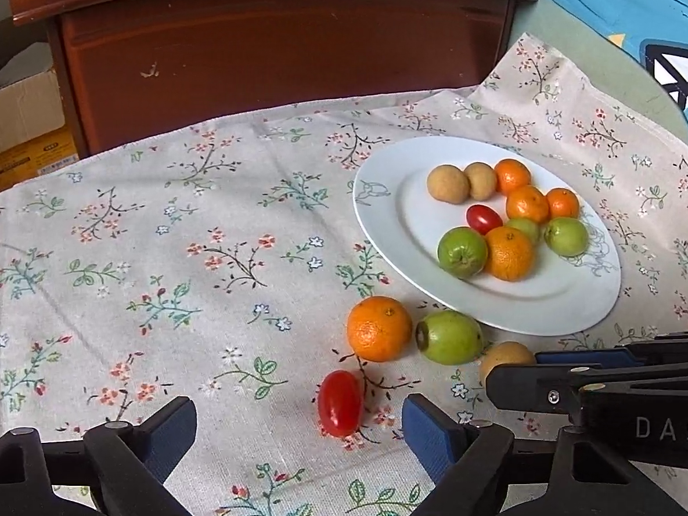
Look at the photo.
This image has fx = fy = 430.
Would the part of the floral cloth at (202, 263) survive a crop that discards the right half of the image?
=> Yes
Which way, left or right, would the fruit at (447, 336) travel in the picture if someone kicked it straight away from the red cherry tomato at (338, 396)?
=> Right
